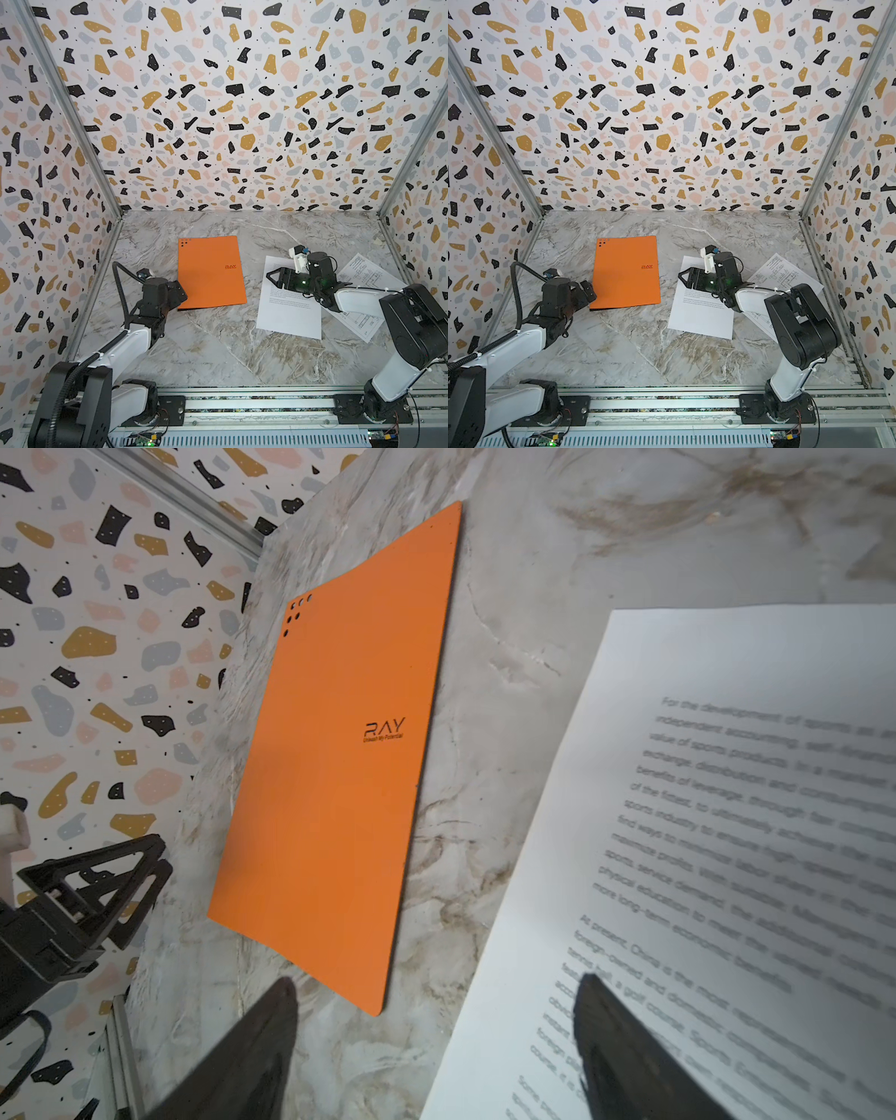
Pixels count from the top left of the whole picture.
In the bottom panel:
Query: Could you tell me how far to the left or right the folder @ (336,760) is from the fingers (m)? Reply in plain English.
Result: Best guess: 0.073 m left.
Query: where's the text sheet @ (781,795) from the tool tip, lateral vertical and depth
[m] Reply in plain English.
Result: It needs 0.106 m right, 0.032 m up and 0.037 m forward.
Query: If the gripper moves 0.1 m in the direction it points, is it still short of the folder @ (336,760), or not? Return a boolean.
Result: True
